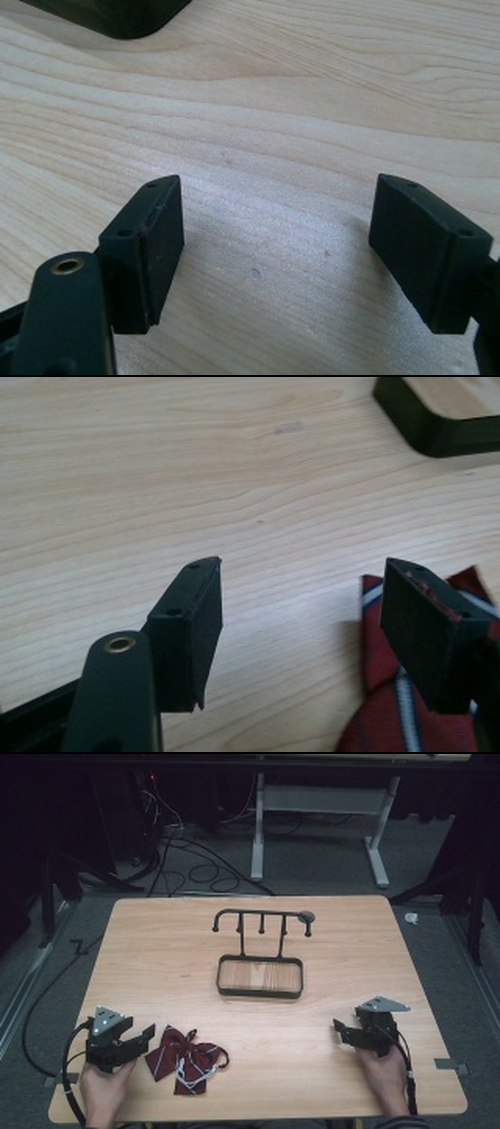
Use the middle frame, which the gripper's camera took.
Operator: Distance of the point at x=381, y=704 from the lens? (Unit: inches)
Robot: 5.0
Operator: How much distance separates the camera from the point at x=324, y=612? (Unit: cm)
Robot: 16.4
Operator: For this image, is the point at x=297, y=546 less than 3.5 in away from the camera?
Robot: No
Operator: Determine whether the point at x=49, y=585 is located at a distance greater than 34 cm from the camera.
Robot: No
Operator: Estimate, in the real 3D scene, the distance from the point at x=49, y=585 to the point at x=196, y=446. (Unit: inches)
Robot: 4.8
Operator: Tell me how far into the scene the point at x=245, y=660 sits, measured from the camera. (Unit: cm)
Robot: 15.0
